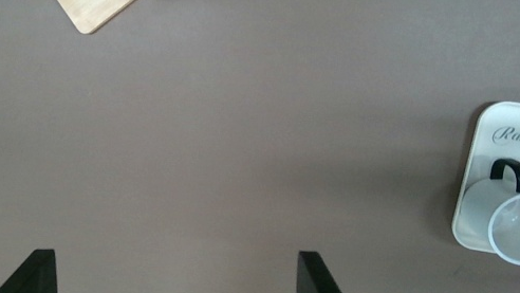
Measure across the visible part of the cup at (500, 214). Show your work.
Physical size ≈ 12.9 cm
Opposite edges: (500, 159), (500, 256)
Apparent size = 256 - 159 = 97 px
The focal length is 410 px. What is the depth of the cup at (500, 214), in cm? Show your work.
Depth = focal length * physical size / apparent size = 410 * 12.9 / 97 = 54.5 cm
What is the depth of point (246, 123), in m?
0.62
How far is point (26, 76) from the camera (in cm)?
65.2
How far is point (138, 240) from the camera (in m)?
0.67
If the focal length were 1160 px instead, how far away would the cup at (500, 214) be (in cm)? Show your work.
Depth = focal length * physical size / apparent size = 1160 * 12.9 / 97 = 154.3 cm
